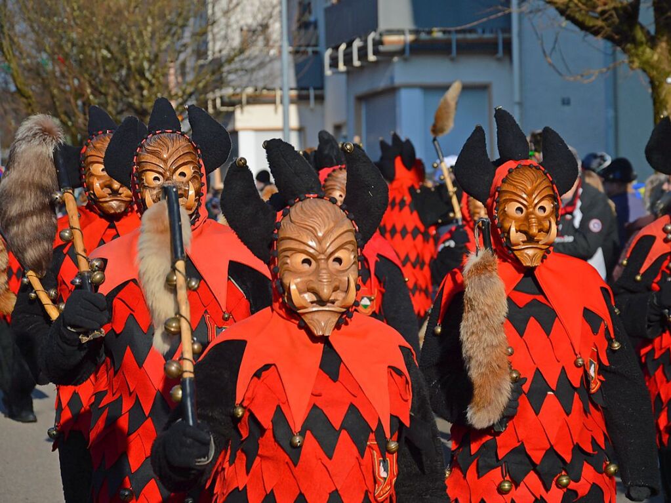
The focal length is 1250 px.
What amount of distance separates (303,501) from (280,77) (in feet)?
85.0

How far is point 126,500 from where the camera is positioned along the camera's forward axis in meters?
4.31

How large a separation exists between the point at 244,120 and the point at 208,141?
987 inches

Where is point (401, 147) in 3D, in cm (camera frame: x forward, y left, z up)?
(1035, -55, 86)

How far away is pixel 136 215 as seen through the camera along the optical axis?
18.7 feet

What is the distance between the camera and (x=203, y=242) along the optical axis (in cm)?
466

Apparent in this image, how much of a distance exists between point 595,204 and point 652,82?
2.05 metres

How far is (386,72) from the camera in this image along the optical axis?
2283 cm

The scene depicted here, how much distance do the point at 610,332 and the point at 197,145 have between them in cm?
172

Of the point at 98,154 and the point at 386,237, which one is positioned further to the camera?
the point at 386,237

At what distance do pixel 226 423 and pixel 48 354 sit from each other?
1.00 m

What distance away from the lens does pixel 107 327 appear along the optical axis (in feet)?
14.6

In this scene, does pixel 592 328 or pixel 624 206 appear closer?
pixel 592 328

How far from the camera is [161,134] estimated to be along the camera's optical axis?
4.79 m

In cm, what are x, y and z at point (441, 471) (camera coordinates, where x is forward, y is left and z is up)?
(359, -30, -63)

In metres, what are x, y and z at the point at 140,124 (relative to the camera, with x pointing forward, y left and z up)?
(5.05, 0.79, 0.51)

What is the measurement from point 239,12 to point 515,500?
68.5 feet

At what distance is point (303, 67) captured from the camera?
2950cm

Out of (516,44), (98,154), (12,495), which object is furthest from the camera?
(516,44)

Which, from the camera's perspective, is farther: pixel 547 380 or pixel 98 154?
pixel 98 154

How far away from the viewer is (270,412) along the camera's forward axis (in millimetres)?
3496

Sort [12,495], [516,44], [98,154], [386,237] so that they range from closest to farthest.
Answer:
[98,154], [12,495], [386,237], [516,44]

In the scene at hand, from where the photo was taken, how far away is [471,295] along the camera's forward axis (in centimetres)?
425
